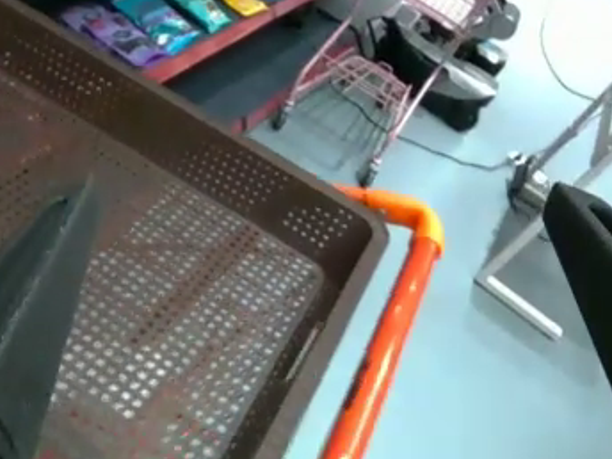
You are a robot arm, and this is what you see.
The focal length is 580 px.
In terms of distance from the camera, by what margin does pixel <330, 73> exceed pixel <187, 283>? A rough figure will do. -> 1424 millimetres.
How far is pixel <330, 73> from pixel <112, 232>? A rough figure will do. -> 1542 millimetres.
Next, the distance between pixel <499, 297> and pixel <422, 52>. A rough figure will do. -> 941 millimetres.
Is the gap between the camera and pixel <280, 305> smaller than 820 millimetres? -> Yes.
